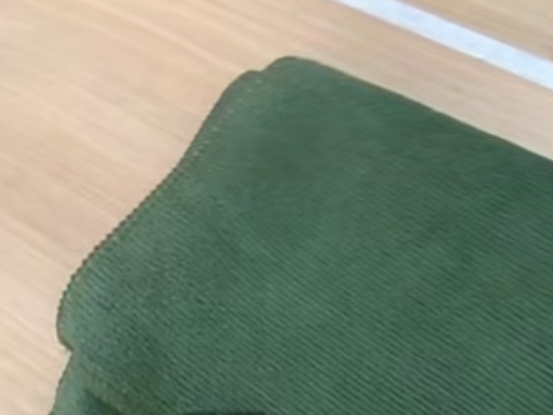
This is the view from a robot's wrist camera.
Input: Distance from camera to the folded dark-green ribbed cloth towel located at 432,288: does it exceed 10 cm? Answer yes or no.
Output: Yes.
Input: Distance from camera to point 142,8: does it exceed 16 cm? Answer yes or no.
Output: Yes.
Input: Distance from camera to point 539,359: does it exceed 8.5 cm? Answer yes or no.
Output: Yes.
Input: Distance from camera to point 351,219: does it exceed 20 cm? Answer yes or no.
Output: Yes.
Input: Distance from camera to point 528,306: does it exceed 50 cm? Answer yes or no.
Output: No.
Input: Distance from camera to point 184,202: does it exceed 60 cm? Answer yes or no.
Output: No.
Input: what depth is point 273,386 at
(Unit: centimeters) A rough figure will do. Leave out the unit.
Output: 22
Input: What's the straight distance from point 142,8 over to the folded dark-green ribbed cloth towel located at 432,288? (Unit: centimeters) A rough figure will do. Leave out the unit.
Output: 20
